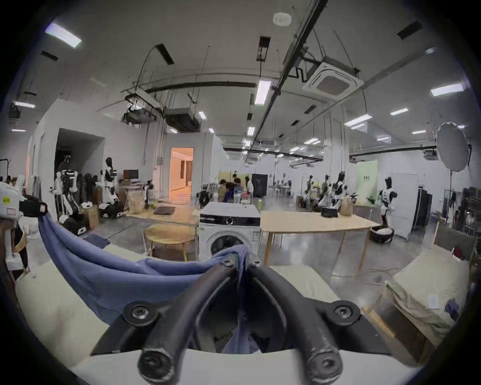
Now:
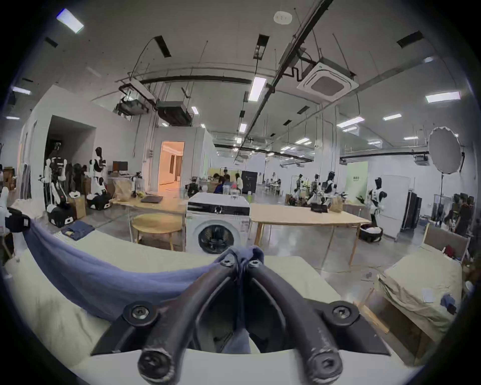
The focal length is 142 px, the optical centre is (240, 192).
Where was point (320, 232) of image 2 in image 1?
[331, 236]
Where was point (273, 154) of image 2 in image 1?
[282, 155]
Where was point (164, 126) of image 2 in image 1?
[173, 133]
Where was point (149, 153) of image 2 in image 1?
[159, 160]
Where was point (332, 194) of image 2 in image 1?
[343, 196]
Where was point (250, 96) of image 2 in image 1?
[257, 98]
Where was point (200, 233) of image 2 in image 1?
[212, 243]
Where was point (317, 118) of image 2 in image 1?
[324, 117]
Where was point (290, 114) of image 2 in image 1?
[298, 114]
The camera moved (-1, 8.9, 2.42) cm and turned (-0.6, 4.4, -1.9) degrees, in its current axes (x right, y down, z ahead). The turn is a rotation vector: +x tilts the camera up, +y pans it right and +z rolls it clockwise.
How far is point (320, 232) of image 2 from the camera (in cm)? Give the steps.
In image 1: (331, 236)
Lens distortion: too large to triangulate
Estimated depth ~ 304.8 cm
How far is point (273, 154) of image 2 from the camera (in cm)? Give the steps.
In image 1: (282, 155)
Lens distortion: small
With the camera's turn undone = (282, 155) rotated by (0.6, -4.4, 1.9) degrees = (272, 155)
Shift in x = 272 - 273 = -1 px, too small to triangulate
Estimated depth ~ 765.0 cm
